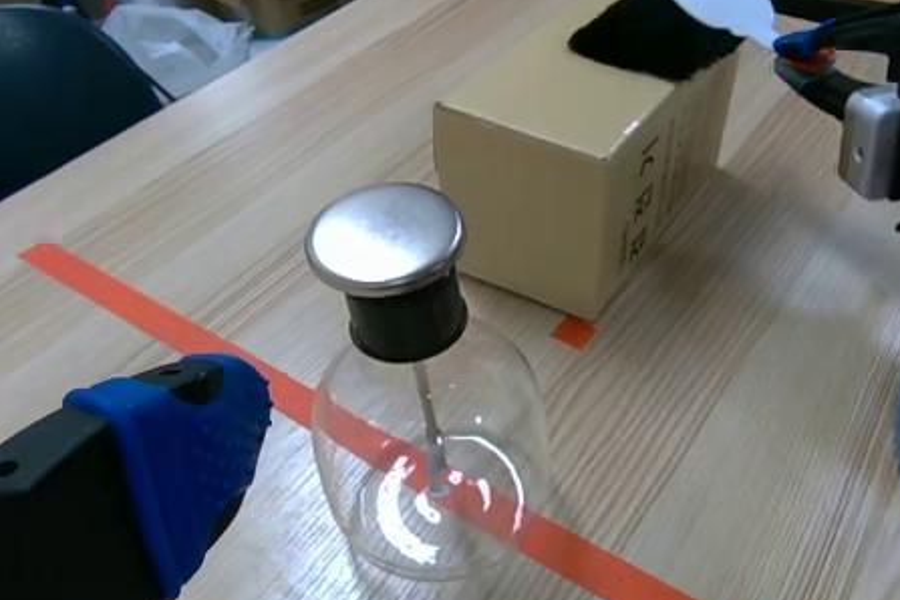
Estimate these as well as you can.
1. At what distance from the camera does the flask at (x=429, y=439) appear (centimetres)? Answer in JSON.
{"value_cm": 27.5}
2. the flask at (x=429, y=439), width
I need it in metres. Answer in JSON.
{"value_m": 0.078}
